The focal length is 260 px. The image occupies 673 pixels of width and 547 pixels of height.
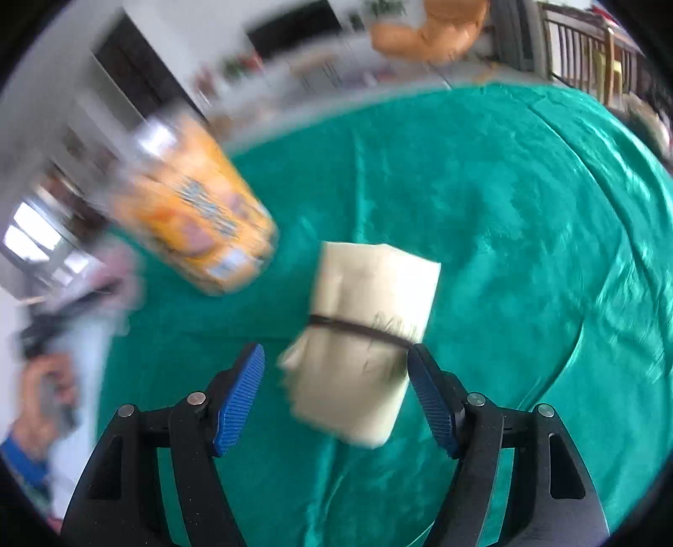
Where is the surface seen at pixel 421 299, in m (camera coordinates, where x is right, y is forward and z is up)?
(0.045, 0.128, -0.011)

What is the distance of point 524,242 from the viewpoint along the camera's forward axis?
0.14 meters

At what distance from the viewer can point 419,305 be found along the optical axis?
0.417 ft

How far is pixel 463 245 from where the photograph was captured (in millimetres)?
161

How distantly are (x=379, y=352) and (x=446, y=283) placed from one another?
70mm

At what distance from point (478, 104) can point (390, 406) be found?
348 mm

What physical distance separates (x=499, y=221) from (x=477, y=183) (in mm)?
44

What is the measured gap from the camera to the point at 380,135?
263 mm

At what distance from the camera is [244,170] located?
347 millimetres

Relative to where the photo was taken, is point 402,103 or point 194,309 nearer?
point 194,309

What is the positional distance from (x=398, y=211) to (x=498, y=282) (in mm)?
96

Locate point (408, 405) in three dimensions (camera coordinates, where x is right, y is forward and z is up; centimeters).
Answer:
(4.1, 12.8, -7.0)

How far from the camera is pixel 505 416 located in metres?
0.06

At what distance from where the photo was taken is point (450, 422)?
0.210ft

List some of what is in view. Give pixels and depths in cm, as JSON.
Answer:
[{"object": "cream rolled cloth", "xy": [370, 294], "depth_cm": 12.6}, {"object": "green cloth", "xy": [525, 252], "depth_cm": 13.9}]

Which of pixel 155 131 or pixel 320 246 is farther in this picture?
pixel 320 246

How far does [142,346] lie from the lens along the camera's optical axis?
24.8 cm

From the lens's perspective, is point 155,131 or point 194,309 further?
point 194,309
